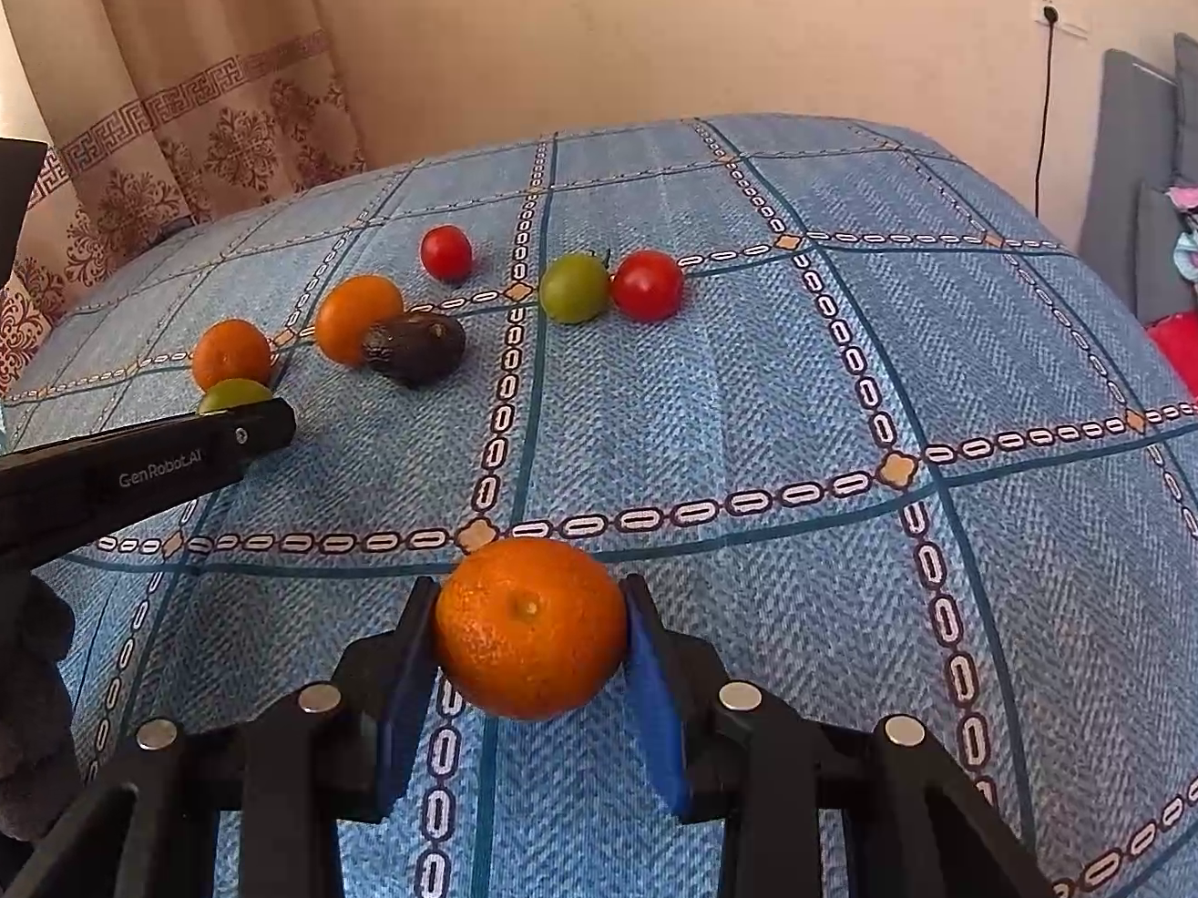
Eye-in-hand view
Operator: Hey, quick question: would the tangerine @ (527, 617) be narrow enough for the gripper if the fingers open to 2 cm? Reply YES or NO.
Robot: NO
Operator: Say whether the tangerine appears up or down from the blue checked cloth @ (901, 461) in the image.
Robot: Down
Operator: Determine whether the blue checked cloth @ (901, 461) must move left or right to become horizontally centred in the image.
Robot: Left
